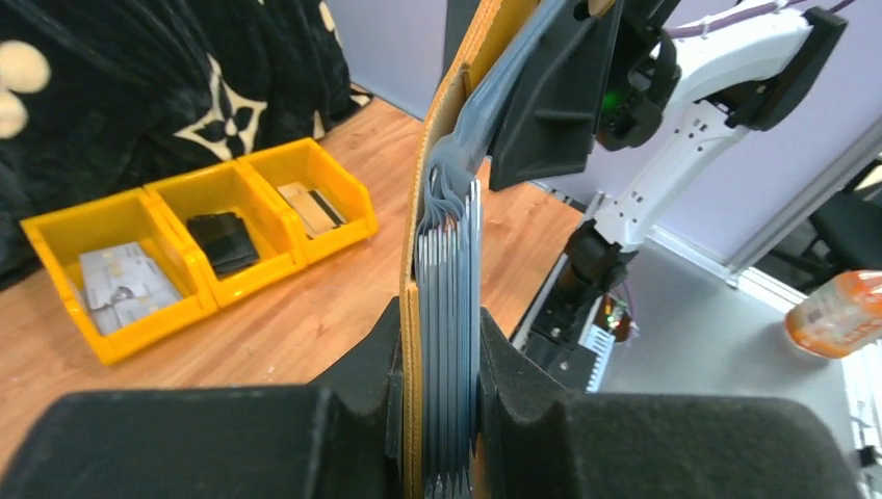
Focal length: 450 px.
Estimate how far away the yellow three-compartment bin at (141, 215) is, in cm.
53.6
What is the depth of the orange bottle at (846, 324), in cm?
68.4
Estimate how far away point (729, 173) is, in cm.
77.4
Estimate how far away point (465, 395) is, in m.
0.098
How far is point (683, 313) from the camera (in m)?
0.755
